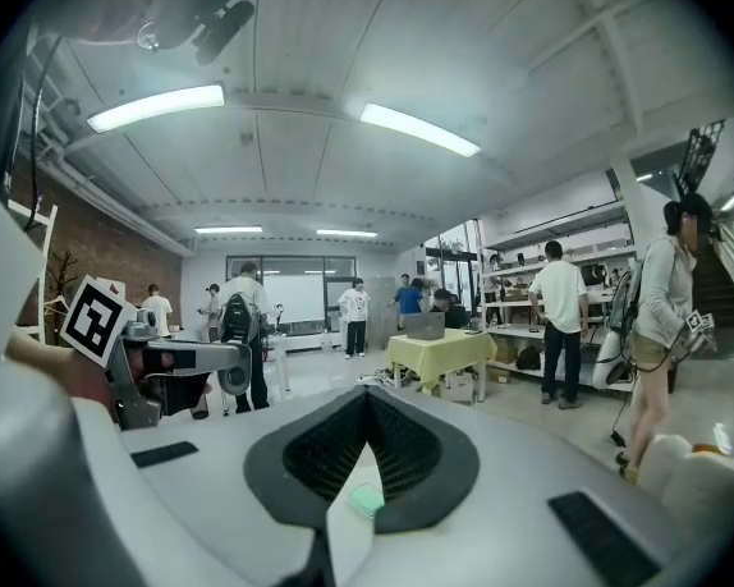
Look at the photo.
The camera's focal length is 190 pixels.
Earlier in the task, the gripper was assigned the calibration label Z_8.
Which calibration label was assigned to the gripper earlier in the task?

The gripper was assigned the calibration label Z_8.

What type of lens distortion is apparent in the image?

Wide-angle, fisheye-like distortion

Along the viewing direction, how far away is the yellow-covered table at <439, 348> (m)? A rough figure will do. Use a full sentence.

Along the camera's viewing axis, the yellow-covered table at <439, 348> is 1.5 m out.

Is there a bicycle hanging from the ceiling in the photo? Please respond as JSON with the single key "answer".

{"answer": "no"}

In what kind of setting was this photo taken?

The photo was taken in a large indoor workspace with shelving, tables and several people.

